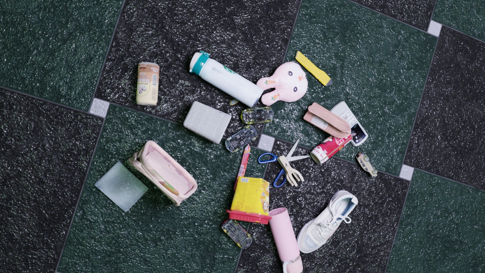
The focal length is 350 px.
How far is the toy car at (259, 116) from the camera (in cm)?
105.7
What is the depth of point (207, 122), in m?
0.96
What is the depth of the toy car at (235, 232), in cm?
105.0
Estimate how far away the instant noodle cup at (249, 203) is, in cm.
101.2
